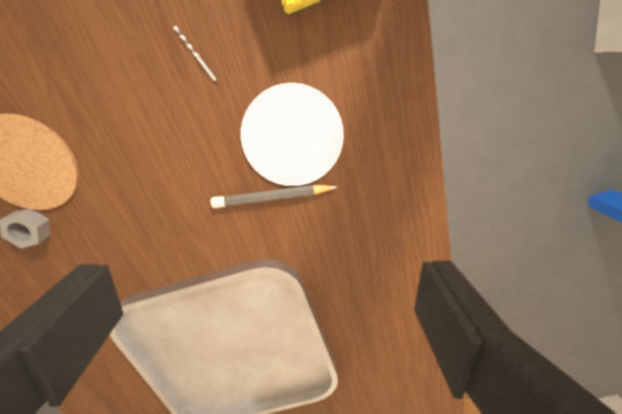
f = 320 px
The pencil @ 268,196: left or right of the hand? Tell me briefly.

From what I can see, left.

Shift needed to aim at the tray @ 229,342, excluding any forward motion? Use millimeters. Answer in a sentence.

Move the gripper 81 mm to the left and 256 mm down.

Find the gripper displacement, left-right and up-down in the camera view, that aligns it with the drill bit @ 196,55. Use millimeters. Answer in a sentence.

You'd go 75 mm to the left and 65 mm up.

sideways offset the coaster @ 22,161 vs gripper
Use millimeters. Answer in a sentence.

It's 241 mm to the left.

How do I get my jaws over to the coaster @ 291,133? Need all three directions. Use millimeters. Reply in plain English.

2 mm to the right, 1 mm up and 211 mm forward, relative to the hand.

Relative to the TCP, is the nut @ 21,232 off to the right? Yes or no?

No

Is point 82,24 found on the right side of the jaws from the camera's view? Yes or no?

No

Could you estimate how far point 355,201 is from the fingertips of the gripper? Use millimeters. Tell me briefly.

237 mm from the fingertips.

